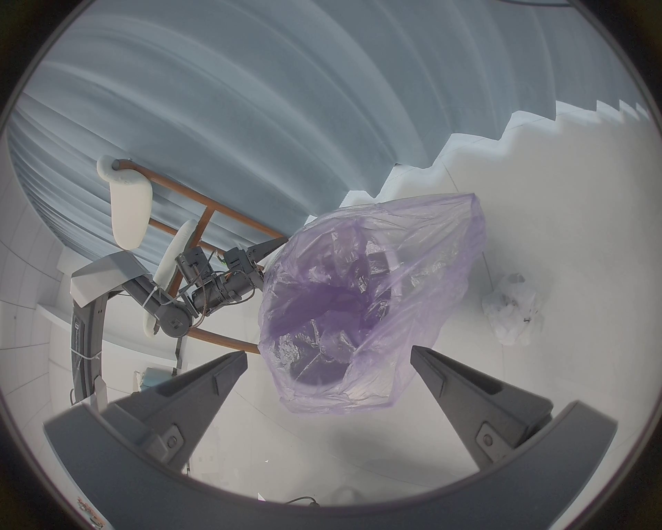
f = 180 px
camera range to the surface at (x=276, y=267): 25.0 centimeters
the surface at (x=412, y=186) observed depth: 46.5 centimeters
distance the surface at (x=412, y=186) to the surface at (x=208, y=177): 64.4 centimeters
the surface at (x=291, y=251) camera range: 23.0 centimeters
viewer distance to the surface at (x=199, y=294): 27.6 centimeters
additional distance the surface at (x=183, y=212) beyond the surface at (x=208, y=177): 13.1 centimeters
the surface at (x=267, y=231) distance to camera: 63.6 centimeters
